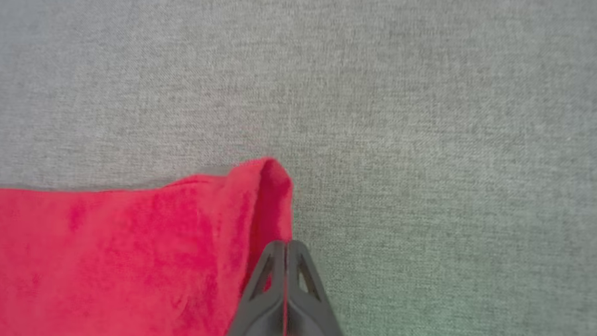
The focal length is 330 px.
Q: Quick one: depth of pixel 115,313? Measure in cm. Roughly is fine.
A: Approximately 13 cm.
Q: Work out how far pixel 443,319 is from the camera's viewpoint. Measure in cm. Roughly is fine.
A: Approximately 12 cm.
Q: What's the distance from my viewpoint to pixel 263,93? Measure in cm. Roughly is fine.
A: Approximately 15 cm.
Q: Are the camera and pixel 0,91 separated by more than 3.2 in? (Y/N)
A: Y.
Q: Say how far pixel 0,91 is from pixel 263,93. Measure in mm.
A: Approximately 157 mm.
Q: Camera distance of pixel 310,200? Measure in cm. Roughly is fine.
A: Approximately 13 cm.
